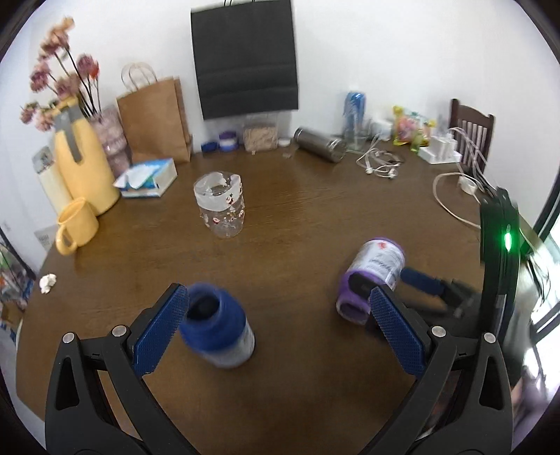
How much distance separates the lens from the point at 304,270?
0.291 meters

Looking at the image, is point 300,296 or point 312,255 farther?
point 312,255

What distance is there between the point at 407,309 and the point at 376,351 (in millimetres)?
167

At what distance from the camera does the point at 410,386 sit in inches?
6.06

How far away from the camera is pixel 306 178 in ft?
1.552

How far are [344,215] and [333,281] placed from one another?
5.58 inches

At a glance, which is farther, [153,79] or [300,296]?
[153,79]

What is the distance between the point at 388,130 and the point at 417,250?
1.801 feet

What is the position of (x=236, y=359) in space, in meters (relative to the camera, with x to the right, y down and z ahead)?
(-0.041, 0.130, 0.176)

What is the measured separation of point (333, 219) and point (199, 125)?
1.670ft

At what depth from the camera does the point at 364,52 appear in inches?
19.72

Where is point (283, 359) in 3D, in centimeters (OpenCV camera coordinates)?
(0.5, 14.5, 20.0)

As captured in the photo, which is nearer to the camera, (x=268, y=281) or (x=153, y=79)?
(x=268, y=281)

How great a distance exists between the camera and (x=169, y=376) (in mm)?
178

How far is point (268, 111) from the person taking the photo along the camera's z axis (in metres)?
0.494

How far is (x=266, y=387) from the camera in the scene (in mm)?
176

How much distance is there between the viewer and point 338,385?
0.172 metres

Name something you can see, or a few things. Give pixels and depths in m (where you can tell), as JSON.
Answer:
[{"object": "clear plastic jar", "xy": [221, 207]}, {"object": "blue bottle", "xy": [217, 329], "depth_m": 0.145}, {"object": "steel flask", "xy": [320, 145], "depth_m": 0.519}, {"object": "yellow mug", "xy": [75, 224]}]
